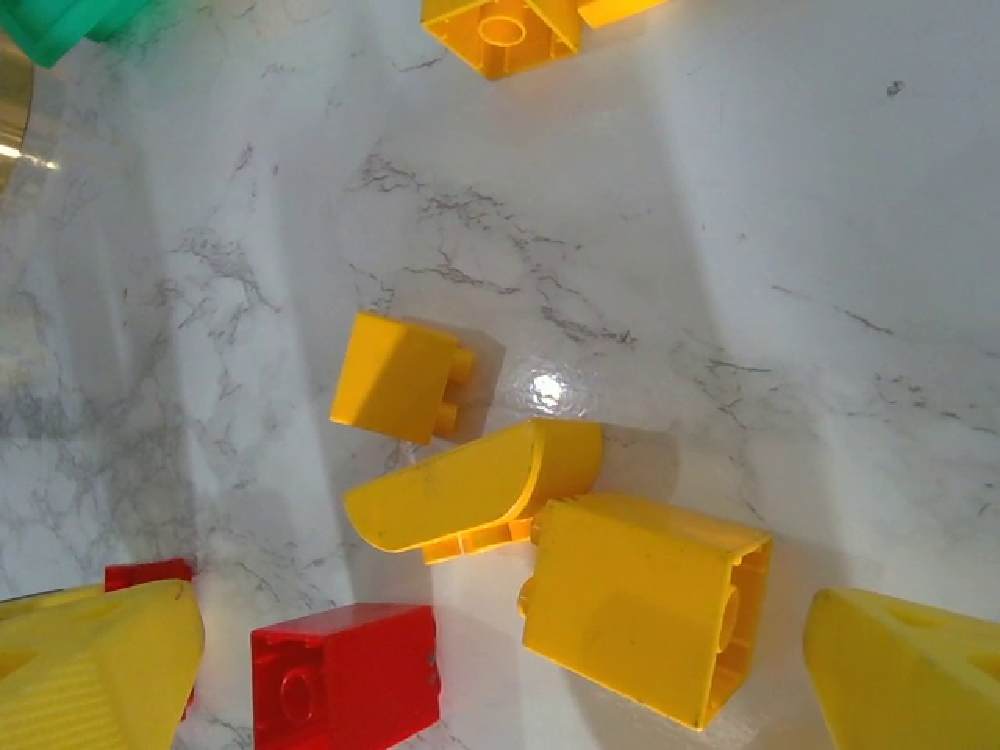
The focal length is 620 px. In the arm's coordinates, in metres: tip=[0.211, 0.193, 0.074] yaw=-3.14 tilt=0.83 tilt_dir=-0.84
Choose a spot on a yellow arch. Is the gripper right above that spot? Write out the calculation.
Yellow arch: at (469, 492)
Going straight down, the gripper lands at: (599, 587)
Error right in the picture ≈ -0.032 m
Error up in the picture ≈ 0.017 m
Picture right, in the arm's axes = (cos(yaw), sin(yaw)) = (cos(-3.14), sin(-3.14)) = (-1.000, -0.002)
Picture up, in the arm's axes = (-sin(yaw), cos(yaw)) = (0.002, -1.000)
Move = error right × picture right + error up × picture up = -0.032 × (-1.000, -0.002) + 0.017 × (0.002, -1.000) = (0.032, -0.017) m
Target = tip + move = (0.211, 0.193) + (0.032, -0.017) = (0.243, 0.176) m
Length of the move = √(0.032² + (-0.017)²) = 0.036 m
Lined up (within 0.02 m)? 0.036 ≥ 0.02, so no
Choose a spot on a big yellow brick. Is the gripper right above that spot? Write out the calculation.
Big yellow brick: at (649, 602)
Going straight down, the gripper lands at: (599, 587)
Error right in the picture ≈ 0.010 m
Error up in the picture ≈ -0.002 m
Picture right, in the arm's axes = (cos(yaw), sin(yaw)) = (cos(-3.14), sin(-3.14)) = (-1.000, -0.002)
Picture up, in the arm's axes = (-sin(yaw), cos(yaw)) = (0.002, -1.000)
Move = error right × picture right + error up × picture up = 0.010 × (-1.000, -0.002) + (-0.002) × (0.002, -1.000) = (-0.010, 0.002) m
Target = tip + move = (0.211, 0.193) + (-0.010, 0.002) = (0.201, 0.195) m
Length of the move = √((-0.010)² + 0.002²) = 0.010 m
Lined up (within 0.02 m)? 0.010 < 0.02, so yes
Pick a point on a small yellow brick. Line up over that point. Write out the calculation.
Small yellow brick: at (399, 375)
Going straight down, the gripper lands at: (599, 587)
Error right in the picture ≈ -0.064 m
Error up in the picture ≈ 0.048 m
Picture right, in the arm's axes = (cos(yaw), sin(yaw)) = (cos(-3.14), sin(-3.14)) = (-1.000, -0.002)
Picture up, in the arm's axes = (-sin(yaw), cos(yaw)) = (0.002, -1.000)
Move = error right × picture right + error up × picture up = -0.064 × (-1.000, -0.002) + 0.048 × (0.002, -1.000) = (0.064, -0.048) m
Target = tip + move = (0.211, 0.193) + (0.064, -0.048) = (0.275, 0.145) m
Length of the move = √(0.064² + (-0.048)²) = 0.080 m
Lined up before moving (within 0.02 m)? 0.080 ≥ 0.02, so no
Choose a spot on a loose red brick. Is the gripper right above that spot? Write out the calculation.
Loose red brick: at (344, 675)
Going straight down, the gripper lands at: (599, 587)
Error right in the picture ≈ -0.067 m
Error up in the picture ≈ -0.028 m
Picture right, in the arm's axes = (cos(yaw), sin(yaw)) = (cos(-3.14), sin(-3.14)) = (-1.000, -0.002)
Picture up, in the arm's axes = (-sin(yaw), cos(yaw)) = (0.002, -1.000)
Move = error right × picture right + error up × picture up = -0.067 × (-1.000, -0.002) + (-0.028) × (0.002, -1.000) = (0.067, 0.028) m
Target = tip + move = (0.211, 0.193) + (0.067, 0.028) = (0.278, 0.221) m
Length of the move = √(0.067² + 0.028²) = 0.073 m
Lined up (within 0.02 m)? 0.073 ≥ 0.02, so no
